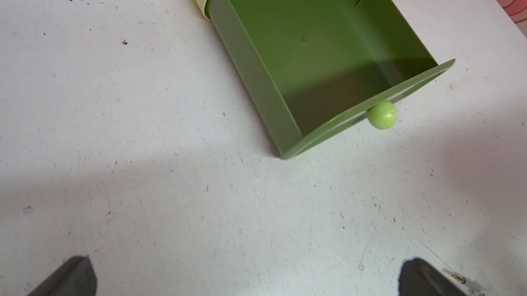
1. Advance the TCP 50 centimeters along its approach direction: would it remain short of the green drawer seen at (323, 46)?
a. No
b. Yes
a.
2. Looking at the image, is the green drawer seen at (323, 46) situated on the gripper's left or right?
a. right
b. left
a.
